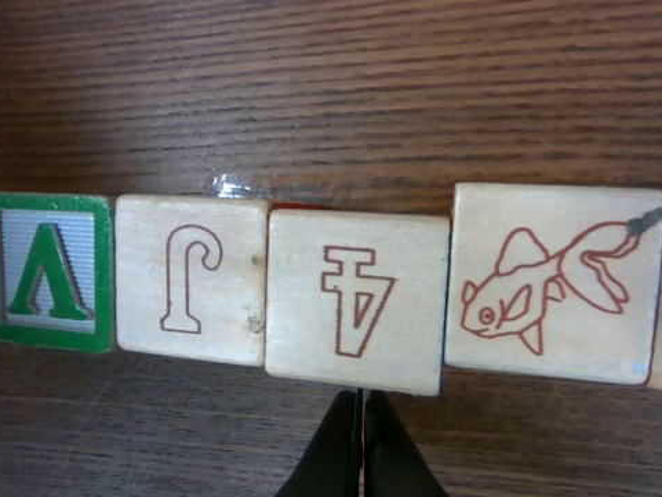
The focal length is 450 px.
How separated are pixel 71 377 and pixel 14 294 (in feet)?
0.147

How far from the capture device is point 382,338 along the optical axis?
0.073 meters

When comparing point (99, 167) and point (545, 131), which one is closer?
point (545, 131)

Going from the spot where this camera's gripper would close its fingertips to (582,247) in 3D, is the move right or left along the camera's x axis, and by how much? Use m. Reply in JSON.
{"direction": "right", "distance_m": 0.030}

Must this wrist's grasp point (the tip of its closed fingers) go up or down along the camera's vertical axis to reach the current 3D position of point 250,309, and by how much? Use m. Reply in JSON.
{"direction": "up", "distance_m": 0.024}

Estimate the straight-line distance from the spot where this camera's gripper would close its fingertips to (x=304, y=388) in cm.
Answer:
1.9

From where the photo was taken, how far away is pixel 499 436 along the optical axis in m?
0.097

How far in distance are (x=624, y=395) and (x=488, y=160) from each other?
0.188 feet

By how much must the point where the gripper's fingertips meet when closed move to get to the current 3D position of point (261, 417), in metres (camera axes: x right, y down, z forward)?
(-0.024, 0.007, 0.017)

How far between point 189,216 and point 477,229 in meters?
0.049

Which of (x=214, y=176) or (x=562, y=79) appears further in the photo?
(x=214, y=176)

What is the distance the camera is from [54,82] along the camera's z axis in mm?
121

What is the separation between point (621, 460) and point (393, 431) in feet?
0.188

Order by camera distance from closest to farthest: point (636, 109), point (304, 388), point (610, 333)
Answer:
1. point (610, 333)
2. point (636, 109)
3. point (304, 388)

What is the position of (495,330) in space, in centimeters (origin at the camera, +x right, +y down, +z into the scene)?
(2.5, 1.3, 6.7)

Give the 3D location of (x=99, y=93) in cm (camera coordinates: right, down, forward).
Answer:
(-5.9, -4.0, 11.8)

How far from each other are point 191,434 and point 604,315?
0.101 meters

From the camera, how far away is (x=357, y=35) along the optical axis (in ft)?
0.325

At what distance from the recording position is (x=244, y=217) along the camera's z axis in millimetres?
77

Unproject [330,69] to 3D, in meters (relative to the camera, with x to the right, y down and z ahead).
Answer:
(0.000, -0.040, 0.101)

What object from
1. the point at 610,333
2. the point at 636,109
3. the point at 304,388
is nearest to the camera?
the point at 610,333

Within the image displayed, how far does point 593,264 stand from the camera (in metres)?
0.063

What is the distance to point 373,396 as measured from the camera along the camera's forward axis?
86mm

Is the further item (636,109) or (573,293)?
(636,109)

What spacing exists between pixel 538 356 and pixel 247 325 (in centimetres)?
4.8

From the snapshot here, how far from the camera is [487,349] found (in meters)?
0.068

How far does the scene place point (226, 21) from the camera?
0.352ft
